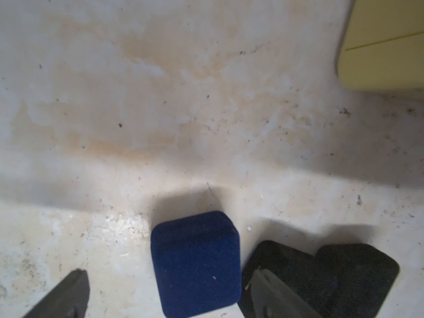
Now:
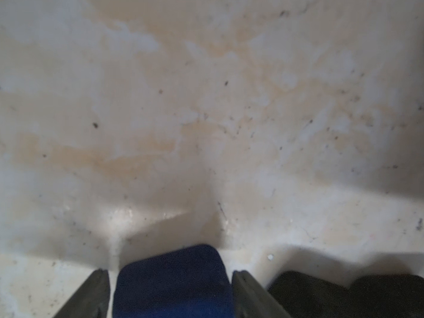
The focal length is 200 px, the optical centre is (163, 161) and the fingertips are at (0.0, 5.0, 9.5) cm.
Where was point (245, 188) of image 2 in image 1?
[225, 171]
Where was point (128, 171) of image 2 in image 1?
[142, 158]
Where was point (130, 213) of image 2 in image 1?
[142, 192]
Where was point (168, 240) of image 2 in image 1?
[170, 213]
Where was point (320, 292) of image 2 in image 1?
[287, 252]
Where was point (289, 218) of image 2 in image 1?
[260, 195]
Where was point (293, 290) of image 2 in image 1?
[268, 253]
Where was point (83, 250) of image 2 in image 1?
[105, 222]
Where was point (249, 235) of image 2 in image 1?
[231, 210]
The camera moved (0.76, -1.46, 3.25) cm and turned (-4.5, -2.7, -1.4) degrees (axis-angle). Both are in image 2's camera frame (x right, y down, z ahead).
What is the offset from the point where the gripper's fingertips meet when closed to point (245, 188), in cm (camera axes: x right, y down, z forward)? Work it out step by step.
In image 1: (225, 171)
Lens distortion: small
Corrected for the turn = (225, 171) rotated by (4.5, 2.7, 1.4) degrees = (235, 157)
Shift in y = 157 - 188 = -31 px
Pixels from centre = 157 - 161 = -4 px
Depth = (focal length * move down - pixels from centre * move ahead) / shift = (200 * (-1.46) - (-4) * 3.25) / (-31) = (-292 - (-13)) / (-31) = -279 / (-31) = 9.0 cm
Right of the camera = (x - centre x) * depth / focal length = (245 - 163) * 9.0 / 200 = 3.7 cm
Down from the camera = (y - centre y) * depth / focal length = (188 - 161) * 9.0 / 200 = 1.2 cm
From the fingertips = (right, down, depth) - fingertips = (3.7, 1.2, 9.0) - (0.0, 5.0, 9.5) = (3.7, -3.8, -0.5) cm
Between the fingers? no
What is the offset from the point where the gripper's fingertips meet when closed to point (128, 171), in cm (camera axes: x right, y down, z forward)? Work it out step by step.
In image 1: (142, 158)
Lens distortion: small
Corrected for the turn = (142, 158) rotated by (4.5, 2.7, 1.4) degrees = (152, 142)
Shift in y = 142 - 171 = -29 px
Pixels from centre = 142 - 161 = -19 px
Depth = (focal length * move down - pixels from centre * move ahead) / shift = (200 * (-1.46) - (-19) * 3.25) / (-29) = (-292 - (-61.75)) / (-29) = -230.25 / (-29) = 7.9 cm
Right of the camera = (x - centre x) * depth / focal length = (128 - 163) * 7.9 / 200 = -1.4 cm
Down from the camera = (y - centre y) * depth / focal length = (171 - 161) * 7.9 / 200 = 0.4 cm
From the fingertips = (right, down, depth) - fingertips = (-1.4, 0.4, 7.9) - (0.0, 5.0, 9.5) = (-1.4, -4.6, -1.6) cm
Between the fingers? no
